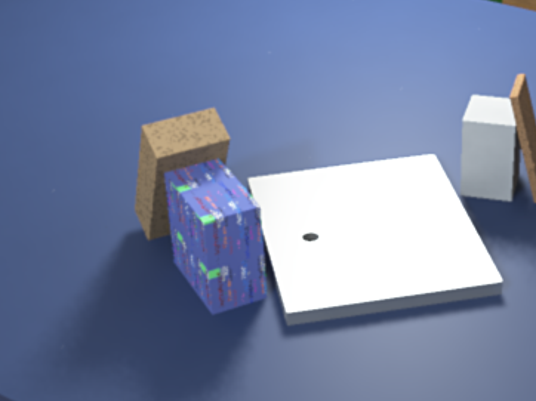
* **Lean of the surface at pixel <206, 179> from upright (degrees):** 90
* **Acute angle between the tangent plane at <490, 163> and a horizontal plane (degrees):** 90
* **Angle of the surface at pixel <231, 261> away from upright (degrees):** 0
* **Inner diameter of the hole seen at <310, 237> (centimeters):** 1.6
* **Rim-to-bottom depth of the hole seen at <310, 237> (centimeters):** 0.7
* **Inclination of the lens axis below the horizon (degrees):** 32
